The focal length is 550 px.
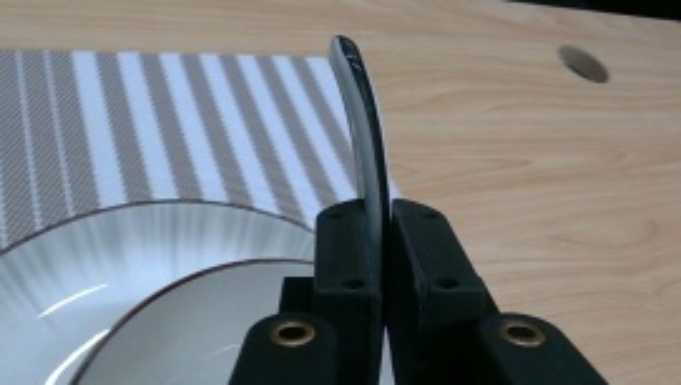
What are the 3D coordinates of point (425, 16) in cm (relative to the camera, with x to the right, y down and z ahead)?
(6.7, -13.8, 44.1)

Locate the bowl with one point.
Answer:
[169, 343]

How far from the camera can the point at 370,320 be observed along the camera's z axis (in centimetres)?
7.8

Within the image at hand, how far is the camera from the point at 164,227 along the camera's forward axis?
0.21m

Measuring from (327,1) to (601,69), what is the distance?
0.25 meters

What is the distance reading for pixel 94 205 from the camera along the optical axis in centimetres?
23.4

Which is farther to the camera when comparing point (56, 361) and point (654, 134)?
point (654, 134)

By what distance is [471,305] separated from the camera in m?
0.08

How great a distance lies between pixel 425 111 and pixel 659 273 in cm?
17.3

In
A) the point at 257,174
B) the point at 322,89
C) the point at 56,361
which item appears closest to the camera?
the point at 56,361

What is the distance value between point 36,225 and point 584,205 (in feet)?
1.01

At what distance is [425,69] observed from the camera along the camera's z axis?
0.39 metres

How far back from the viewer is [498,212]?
318mm

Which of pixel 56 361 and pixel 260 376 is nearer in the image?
pixel 260 376

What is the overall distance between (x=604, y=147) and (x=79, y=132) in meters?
0.35

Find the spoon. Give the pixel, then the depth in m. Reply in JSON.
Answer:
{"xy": [363, 117], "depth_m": 0.106}

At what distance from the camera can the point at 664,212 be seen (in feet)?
1.23

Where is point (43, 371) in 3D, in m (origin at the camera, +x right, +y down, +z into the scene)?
(-0.101, 0.060, 0.177)

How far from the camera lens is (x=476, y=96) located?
390 mm
